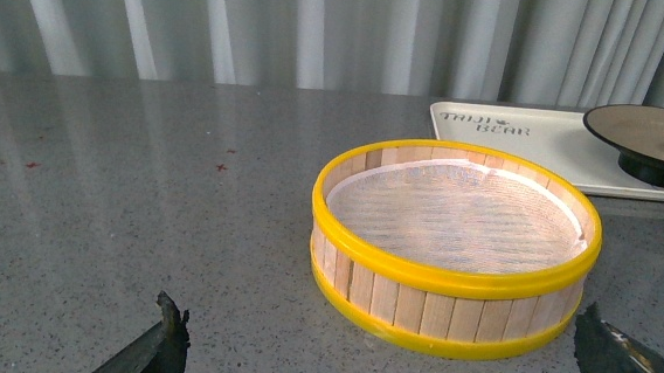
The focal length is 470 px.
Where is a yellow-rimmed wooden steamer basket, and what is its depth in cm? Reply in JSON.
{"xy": [488, 304], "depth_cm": 27.7}
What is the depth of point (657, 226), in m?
0.47
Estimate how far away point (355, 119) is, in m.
0.69
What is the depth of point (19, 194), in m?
0.45
